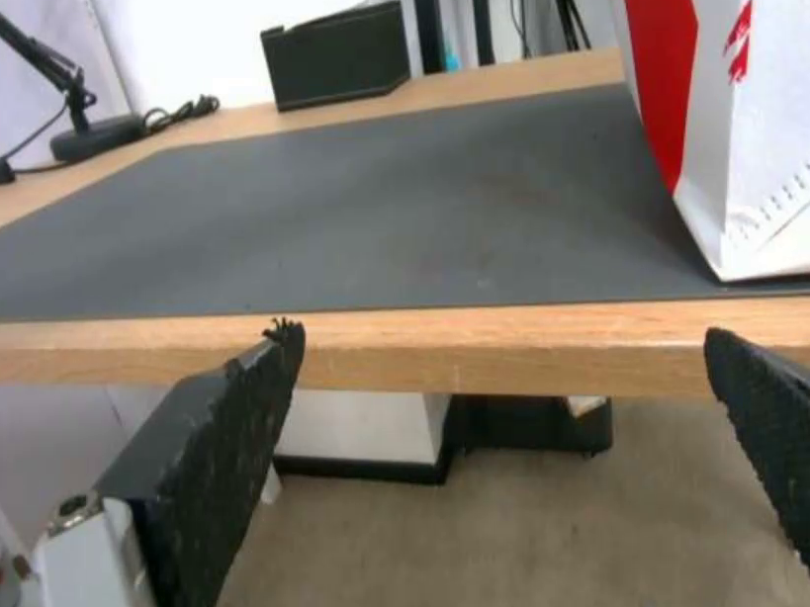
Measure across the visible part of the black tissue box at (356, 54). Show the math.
Real size ≈ 22.0 cm
Opposite edges: (270, 74), (406, 43)
Apparent size = √((406 - 270)² + (74 - 43)²) = 139 px
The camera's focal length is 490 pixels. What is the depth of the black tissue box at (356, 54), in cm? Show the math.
Distance = focal length × real size / apparent size = 490 × 22.0 / 139 = 77.6 cm
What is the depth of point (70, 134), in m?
0.823
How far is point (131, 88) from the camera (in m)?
0.983
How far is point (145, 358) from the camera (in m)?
0.306
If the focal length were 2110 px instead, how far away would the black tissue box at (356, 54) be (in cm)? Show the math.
Distance = focal length × real size / apparent size = 2110 × 22.0 / 139 = 334.0 cm
